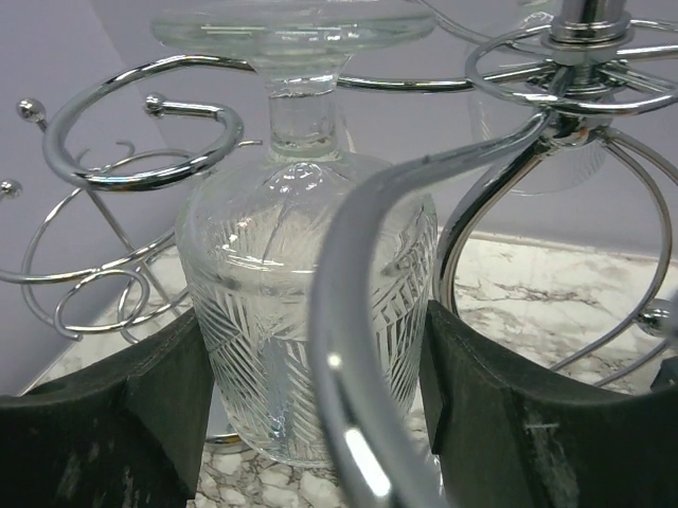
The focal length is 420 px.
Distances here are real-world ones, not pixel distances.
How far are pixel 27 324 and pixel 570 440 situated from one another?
646 millimetres

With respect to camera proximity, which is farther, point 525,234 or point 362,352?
point 525,234

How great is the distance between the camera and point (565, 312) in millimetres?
422

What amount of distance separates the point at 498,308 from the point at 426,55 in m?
0.275

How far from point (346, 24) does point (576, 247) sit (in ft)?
1.621

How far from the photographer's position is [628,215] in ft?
1.470

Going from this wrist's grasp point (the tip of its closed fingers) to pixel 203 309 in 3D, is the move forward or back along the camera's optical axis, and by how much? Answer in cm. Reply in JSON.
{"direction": "back", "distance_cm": 4.9}

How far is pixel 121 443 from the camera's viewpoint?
78 mm

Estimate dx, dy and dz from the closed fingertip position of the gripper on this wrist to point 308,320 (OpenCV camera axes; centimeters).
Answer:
(-0.1, -0.6, -5.9)

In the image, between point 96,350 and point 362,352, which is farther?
point 96,350

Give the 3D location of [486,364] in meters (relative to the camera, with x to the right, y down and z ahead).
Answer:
(0.031, 0.023, 0.088)

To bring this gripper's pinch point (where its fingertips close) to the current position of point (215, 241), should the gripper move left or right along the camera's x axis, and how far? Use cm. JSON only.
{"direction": "left", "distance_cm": 2.2}

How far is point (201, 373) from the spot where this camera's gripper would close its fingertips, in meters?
0.047

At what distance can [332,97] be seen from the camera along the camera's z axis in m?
0.088

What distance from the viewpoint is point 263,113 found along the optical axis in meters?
0.565

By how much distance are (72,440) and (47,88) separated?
60.2cm

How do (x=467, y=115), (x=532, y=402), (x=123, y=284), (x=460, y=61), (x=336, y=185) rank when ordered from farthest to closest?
1. (x=123, y=284)
2. (x=467, y=115)
3. (x=460, y=61)
4. (x=336, y=185)
5. (x=532, y=402)

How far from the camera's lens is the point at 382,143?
1.708ft

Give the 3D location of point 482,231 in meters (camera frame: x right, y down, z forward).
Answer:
(0.181, -0.033, 0.536)

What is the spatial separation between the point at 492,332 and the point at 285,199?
38.0 centimetres

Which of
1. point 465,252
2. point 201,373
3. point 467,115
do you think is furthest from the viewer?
point 465,252

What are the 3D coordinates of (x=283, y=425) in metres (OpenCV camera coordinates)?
(-0.015, 0.044, 0.109)

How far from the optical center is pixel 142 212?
656 millimetres

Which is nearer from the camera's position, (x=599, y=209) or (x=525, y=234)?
(x=599, y=209)

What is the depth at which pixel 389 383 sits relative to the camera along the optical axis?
111 millimetres

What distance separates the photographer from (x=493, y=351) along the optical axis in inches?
3.73

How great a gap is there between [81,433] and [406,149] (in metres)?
0.489
